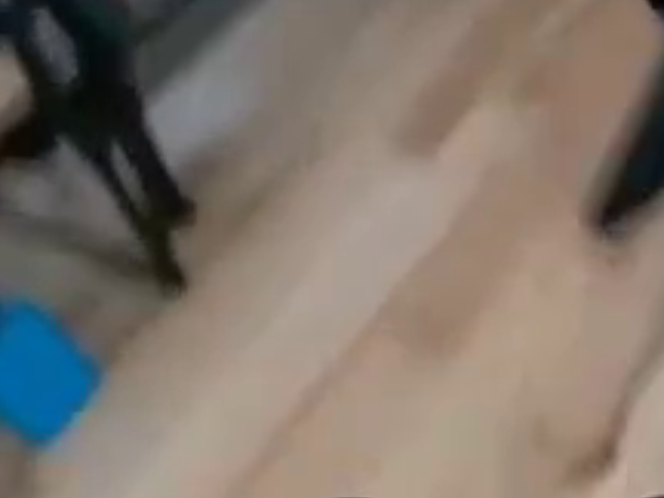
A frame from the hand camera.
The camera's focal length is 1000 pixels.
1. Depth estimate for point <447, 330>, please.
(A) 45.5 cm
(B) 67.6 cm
(A) 45.5 cm
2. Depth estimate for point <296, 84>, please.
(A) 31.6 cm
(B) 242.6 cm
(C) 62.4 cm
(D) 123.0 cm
(C) 62.4 cm
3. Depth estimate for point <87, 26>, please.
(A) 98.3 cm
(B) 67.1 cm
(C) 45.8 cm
(C) 45.8 cm
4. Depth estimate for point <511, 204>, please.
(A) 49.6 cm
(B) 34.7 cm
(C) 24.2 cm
(A) 49.6 cm
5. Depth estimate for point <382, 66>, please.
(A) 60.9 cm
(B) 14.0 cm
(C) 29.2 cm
(A) 60.9 cm
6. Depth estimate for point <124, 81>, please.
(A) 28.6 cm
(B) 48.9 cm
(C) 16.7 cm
(B) 48.9 cm
